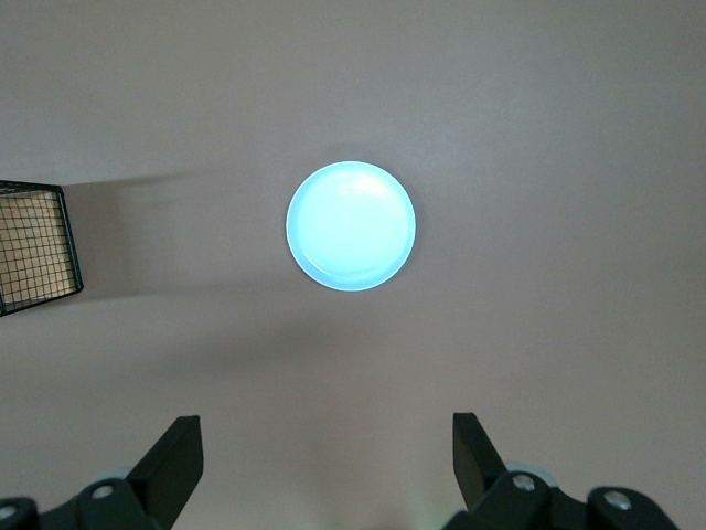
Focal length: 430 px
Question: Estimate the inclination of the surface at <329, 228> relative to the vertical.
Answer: 89°

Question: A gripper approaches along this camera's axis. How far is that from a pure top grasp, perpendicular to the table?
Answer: 8°

